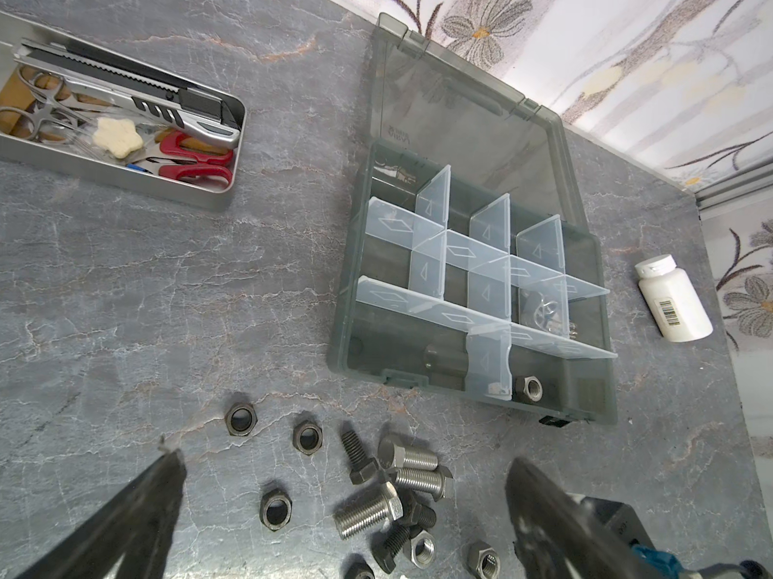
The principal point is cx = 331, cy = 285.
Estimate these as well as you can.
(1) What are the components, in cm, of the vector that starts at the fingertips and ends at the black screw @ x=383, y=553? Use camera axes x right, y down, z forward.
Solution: (3.1, 13.7, 14.6)
